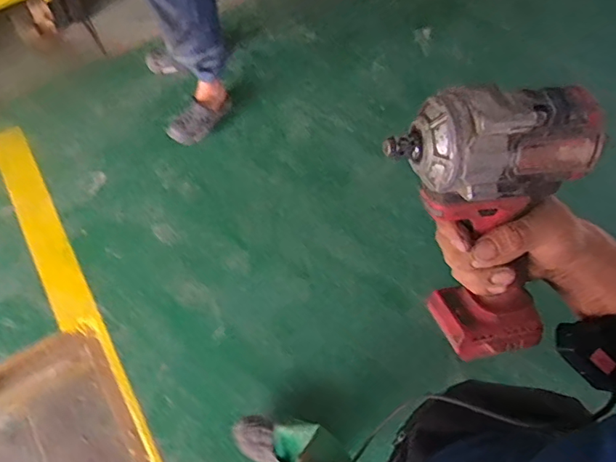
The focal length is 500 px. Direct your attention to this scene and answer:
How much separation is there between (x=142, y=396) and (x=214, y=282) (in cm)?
39.8

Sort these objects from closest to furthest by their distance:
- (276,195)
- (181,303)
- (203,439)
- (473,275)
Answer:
(473,275) → (203,439) → (181,303) → (276,195)

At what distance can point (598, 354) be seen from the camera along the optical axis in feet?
1.381

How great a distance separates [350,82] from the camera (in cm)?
206.5

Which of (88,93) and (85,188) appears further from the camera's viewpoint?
(88,93)

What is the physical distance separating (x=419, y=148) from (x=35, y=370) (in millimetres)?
1575

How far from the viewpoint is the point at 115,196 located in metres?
1.707

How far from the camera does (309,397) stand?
1.469 m

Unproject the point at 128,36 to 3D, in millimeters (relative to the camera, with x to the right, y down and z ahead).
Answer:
(-764, -825, 2103)

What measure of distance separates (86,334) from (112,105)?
869 mm

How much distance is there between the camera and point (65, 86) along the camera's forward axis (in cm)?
189.8

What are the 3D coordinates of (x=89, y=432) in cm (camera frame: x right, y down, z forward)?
(-69.7, 64.4, 157.5)

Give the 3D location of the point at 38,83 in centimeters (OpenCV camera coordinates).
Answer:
(-113.0, -61.6, 205.4)

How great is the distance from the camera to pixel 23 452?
167.8cm

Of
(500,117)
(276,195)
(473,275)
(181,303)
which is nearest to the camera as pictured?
(500,117)

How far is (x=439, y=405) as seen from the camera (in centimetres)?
57.0

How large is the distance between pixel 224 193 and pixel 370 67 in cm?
79.6

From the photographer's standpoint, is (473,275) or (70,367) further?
(70,367)

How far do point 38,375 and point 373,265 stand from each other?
1.113m

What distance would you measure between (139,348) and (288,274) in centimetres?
50.7

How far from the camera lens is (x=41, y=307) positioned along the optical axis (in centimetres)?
154.6

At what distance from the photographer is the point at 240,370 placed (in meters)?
1.495

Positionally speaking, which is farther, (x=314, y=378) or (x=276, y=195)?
(x=276, y=195)
